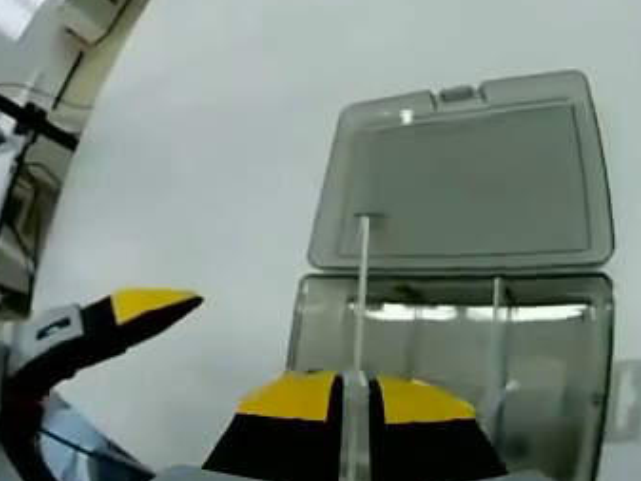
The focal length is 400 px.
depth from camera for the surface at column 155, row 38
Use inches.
approximately 24.5 inches
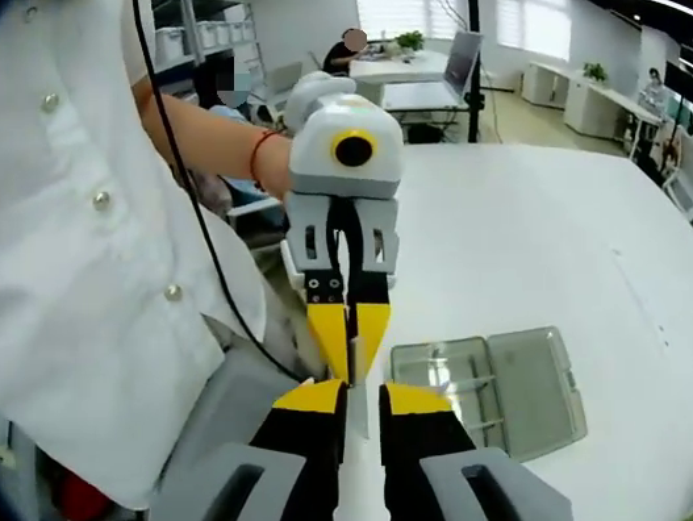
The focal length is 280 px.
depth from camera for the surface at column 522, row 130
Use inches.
approximately 95.4 inches
